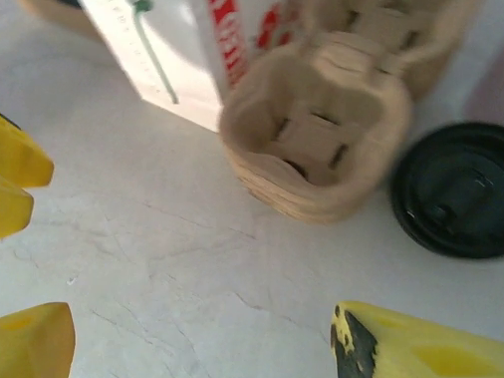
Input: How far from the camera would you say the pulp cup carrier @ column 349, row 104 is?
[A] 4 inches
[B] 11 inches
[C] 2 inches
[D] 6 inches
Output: [B] 11 inches
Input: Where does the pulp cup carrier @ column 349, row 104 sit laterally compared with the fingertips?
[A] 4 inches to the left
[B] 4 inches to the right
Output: [B] 4 inches to the right
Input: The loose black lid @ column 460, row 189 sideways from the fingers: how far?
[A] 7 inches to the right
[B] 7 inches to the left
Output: [A] 7 inches to the right
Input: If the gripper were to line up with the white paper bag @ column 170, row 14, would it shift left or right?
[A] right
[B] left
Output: [B] left
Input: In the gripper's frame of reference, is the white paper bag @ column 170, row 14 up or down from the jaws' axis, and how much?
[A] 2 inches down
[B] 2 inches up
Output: [B] 2 inches up
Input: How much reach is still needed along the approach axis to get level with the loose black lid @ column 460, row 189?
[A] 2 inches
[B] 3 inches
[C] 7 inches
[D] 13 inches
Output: [C] 7 inches
